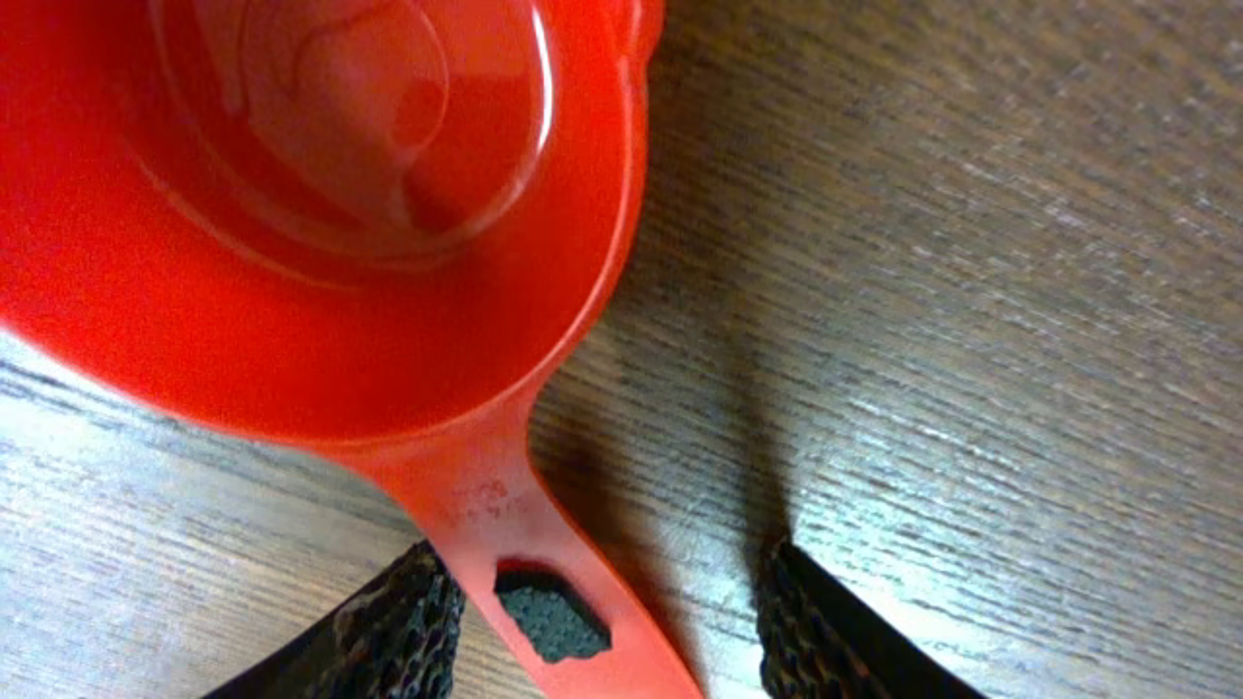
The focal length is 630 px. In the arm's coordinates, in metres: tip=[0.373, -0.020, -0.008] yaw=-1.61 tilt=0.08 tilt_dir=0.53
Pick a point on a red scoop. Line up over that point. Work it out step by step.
Red scoop: pixel (331, 195)
Spot straight below the gripper: (616, 574)
Error right in the image ≈ -0.033 m
Error up in the image ≈ 0.056 m
Image right, in the arm's axes = (cos(yaw), sin(yaw)) = (cos(-1.61), sin(-1.61)) = (-0.039, -0.999)
Image up, in the arm's axes = (-sin(yaw), cos(yaw)) = (0.999, -0.039)
Move = error right * image right + error up * image up = -0.033 * (-0.039, -0.999) + 0.056 * (0.999, -0.039) = (0.057, 0.031) m
New position = tip + move = (0.373, -0.020) + (0.057, 0.031) = (0.430, 0.011) m
Length of the move = sqrt(0.057^2 + 0.031^2) = 0.065 m
Lined up already (within 0.02 m)? 0.065 >= 0.02, so no
